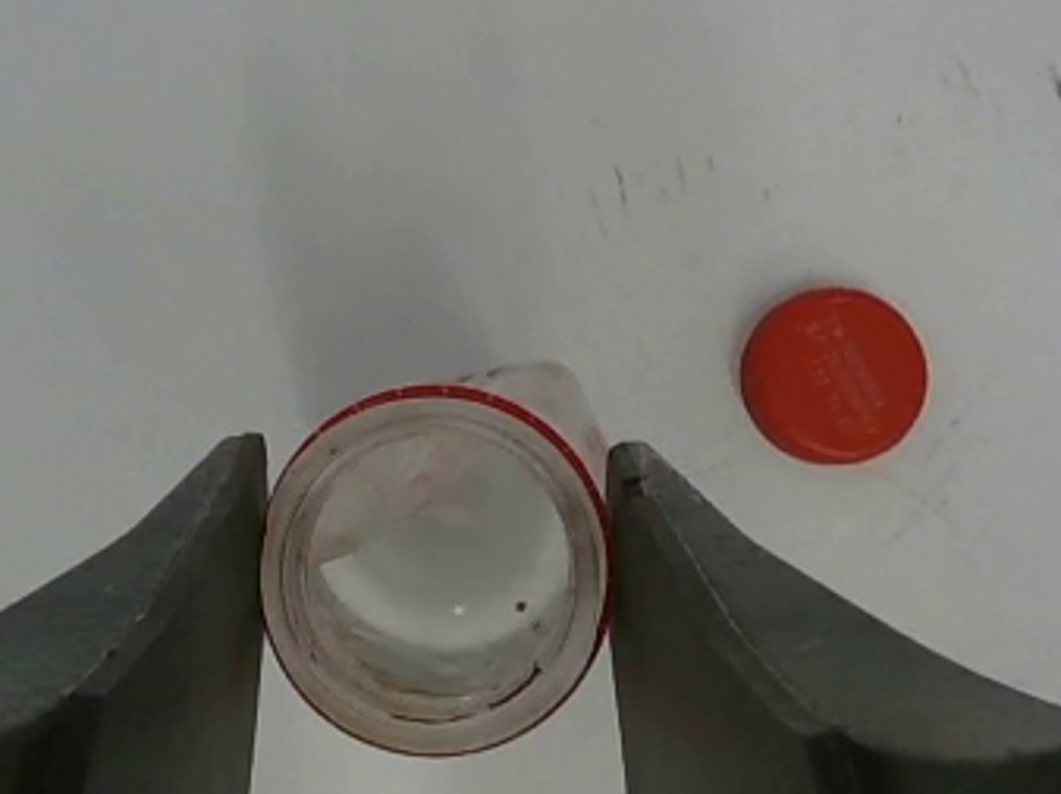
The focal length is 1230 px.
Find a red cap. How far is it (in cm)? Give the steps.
Position in the image: (836, 375)
Edges: (742, 375), (927, 375)
Size in pixels = 927 − 742 = 185 px
True size ≈ 4.0 cm
Depth = focal length × true size ÷ size in pixels = 1230 × 4.0 ÷ 185 = 26.6 cm
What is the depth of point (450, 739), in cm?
13.6
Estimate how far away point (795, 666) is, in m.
0.081
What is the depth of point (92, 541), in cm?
28.1
